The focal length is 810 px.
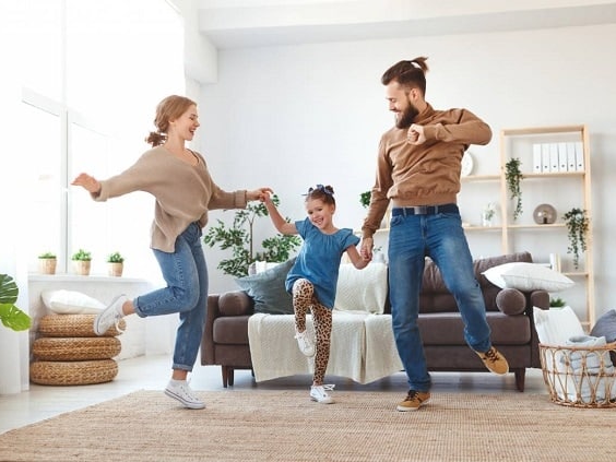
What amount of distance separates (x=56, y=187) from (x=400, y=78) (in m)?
3.37

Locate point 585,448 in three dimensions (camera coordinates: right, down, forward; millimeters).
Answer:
(887, 693, 2566)

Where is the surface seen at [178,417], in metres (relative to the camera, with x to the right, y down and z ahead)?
(-0.52, 0.75, 3.26)

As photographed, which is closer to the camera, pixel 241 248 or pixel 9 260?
pixel 9 260

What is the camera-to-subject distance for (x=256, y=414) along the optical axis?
331cm

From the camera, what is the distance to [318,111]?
8179mm

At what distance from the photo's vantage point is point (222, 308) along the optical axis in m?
4.53

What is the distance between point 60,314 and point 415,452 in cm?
330

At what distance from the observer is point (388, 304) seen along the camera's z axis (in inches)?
194

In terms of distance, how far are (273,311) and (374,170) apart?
368cm

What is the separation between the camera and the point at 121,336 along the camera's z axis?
6.29m

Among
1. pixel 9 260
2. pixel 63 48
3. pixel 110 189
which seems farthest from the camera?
pixel 63 48

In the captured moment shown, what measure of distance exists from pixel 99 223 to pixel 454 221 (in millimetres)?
4007

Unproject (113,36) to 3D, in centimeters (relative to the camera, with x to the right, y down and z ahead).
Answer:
(-160, -160, 666)

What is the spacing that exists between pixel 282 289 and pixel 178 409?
4.32 feet

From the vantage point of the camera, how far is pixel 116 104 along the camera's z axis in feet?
21.6

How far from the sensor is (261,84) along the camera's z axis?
27.2 ft

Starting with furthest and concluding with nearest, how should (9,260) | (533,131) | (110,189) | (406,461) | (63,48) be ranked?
(533,131), (63,48), (9,260), (110,189), (406,461)

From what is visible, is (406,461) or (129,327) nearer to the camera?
(406,461)

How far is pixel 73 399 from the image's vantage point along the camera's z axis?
4106 millimetres

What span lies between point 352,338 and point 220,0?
462 cm

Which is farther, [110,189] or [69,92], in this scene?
[69,92]

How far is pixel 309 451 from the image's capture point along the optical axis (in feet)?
8.39
